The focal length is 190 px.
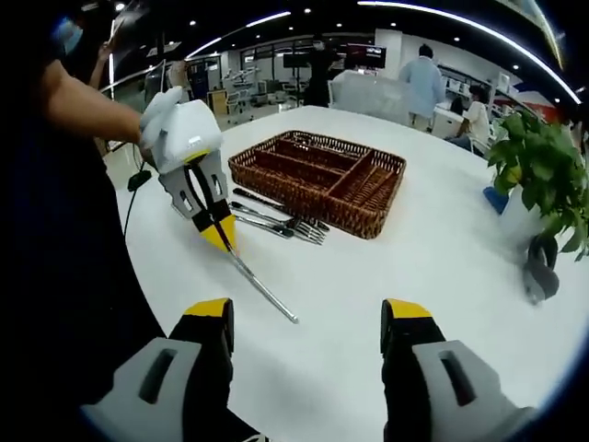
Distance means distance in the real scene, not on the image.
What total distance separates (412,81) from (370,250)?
7.070 feet

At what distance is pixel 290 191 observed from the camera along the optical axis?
0.339 meters

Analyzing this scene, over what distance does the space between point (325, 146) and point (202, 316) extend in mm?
517

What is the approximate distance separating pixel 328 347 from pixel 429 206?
1.163 feet

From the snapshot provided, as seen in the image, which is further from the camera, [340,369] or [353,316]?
[353,316]

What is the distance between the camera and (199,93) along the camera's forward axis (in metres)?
4.588

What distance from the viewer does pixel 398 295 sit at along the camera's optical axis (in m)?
0.228

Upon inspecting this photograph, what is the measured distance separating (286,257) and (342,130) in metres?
0.633

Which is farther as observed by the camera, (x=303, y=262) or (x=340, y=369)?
(x=303, y=262)

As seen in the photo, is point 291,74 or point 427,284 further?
point 291,74

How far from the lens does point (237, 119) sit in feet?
13.052

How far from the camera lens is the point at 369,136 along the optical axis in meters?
0.680

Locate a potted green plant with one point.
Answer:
(544, 166)

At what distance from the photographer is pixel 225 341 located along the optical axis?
0.236 ft

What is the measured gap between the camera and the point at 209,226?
22.3cm

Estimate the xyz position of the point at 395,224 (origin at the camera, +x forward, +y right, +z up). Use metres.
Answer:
(0.331, 0.166, -0.018)

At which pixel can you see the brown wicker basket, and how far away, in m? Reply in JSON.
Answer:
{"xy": [318, 180], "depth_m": 0.394}

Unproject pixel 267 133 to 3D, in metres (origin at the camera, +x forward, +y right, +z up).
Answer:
(0.697, -0.144, 0.311)

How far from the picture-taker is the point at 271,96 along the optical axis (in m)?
4.667
